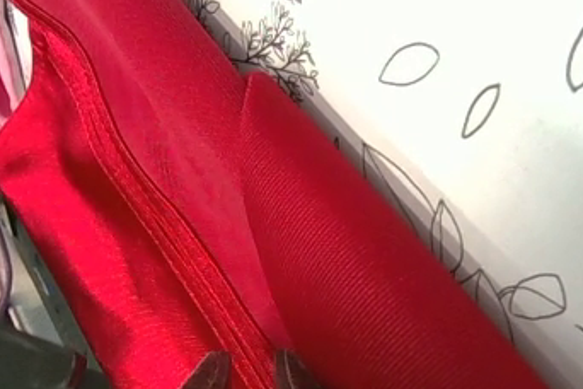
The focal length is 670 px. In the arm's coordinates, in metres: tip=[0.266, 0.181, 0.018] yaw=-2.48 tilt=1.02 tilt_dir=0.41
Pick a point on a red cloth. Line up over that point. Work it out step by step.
Red cloth: pixel (196, 217)
Going straight down, the gripper lands at: (275, 357)
Offset right in the picture ≈ -0.032 m
Offset up in the picture ≈ 0.021 m
Picture right, in the arm's axes = (cos(yaw), sin(yaw)) = (cos(-2.48), sin(-2.48)) = (-0.789, -0.614)
Picture up, in the arm's axes = (-sin(yaw), cos(yaw)) = (0.614, -0.789)
Move = offset right × picture right + offset up × picture up = -0.032 × (-0.789, -0.614) + 0.021 × (0.614, -0.789) = (0.038, 0.003) m
Target = tip + move = (0.266, 0.181) + (0.038, 0.003) = (0.304, 0.184) m
Distance to move = √(0.038² + 0.003²) = 0.038 m
Already lined up (within 0.02 m)? 0.038 ≥ 0.02, so no
